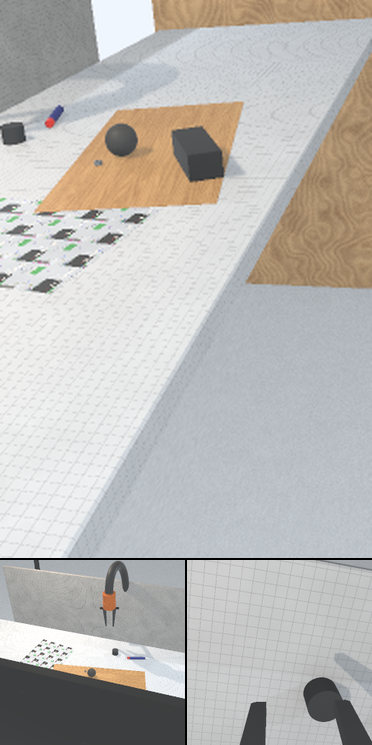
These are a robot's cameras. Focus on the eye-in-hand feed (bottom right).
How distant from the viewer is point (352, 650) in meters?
0.265

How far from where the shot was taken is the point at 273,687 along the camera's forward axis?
27.4 centimetres

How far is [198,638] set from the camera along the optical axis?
0.248 m

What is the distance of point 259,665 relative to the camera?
263 millimetres

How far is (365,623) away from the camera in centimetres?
25.5

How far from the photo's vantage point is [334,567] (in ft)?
0.761

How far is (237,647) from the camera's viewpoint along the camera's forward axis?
10.01 inches
